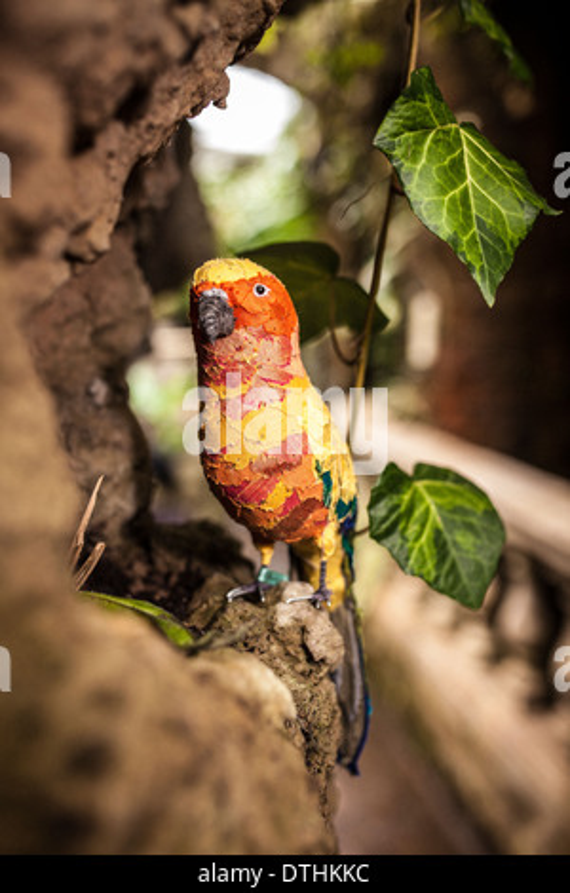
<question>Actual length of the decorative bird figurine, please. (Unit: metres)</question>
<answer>0.243 metres.</answer>
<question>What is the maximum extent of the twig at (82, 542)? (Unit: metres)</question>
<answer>0.054 metres.</answer>
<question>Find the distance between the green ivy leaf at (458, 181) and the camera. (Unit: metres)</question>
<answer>0.312 metres.</answer>
